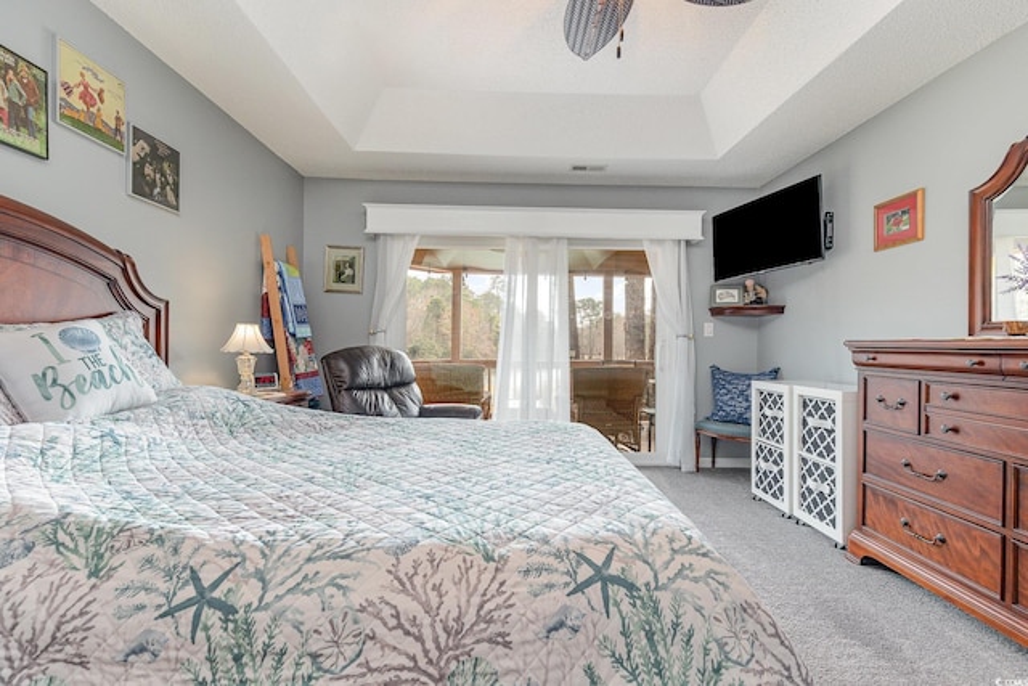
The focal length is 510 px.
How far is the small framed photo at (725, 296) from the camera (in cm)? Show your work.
Edges: (711, 296), (743, 295)
Physical size ≈ 25.9 cm
Apparent size = sqrt((743 - 711)^2 + (296 - 295)^2) = 32 px
Depth = focal length * physical size / apparent size = 510 * 25.9 / 32 = 412.8 cm
